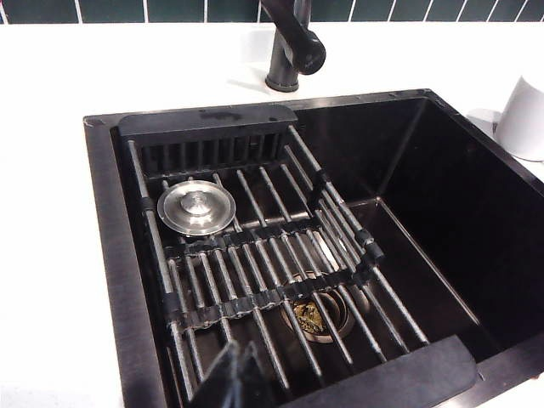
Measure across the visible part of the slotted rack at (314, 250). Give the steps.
Real size ≈ 19.6 cm
Edges: (160, 279), (369, 235)
Size in the image = √((369 - 160)² + (279 - 235)²) = 214 px
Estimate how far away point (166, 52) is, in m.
0.522
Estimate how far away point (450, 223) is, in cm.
57.8
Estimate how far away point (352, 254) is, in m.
0.400
